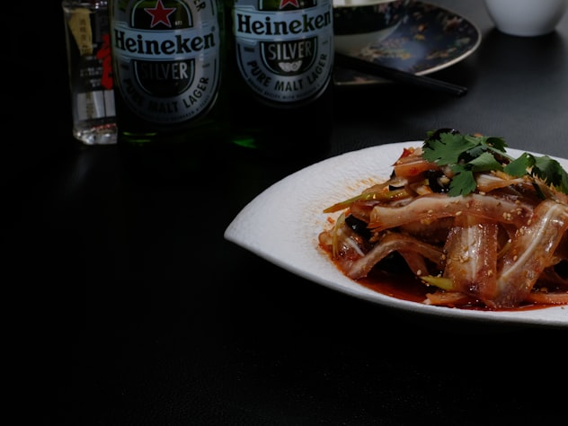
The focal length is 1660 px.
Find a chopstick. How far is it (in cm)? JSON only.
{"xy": [399, 75], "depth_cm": 106.2}
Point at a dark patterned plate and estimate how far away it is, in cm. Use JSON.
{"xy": [419, 44], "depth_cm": 117.6}
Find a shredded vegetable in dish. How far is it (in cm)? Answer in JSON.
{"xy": [485, 228], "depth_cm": 82.2}
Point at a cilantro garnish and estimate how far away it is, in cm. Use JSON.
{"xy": [487, 160], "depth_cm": 83.8}
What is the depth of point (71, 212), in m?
0.919
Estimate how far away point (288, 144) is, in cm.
97.9
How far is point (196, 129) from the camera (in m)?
0.946
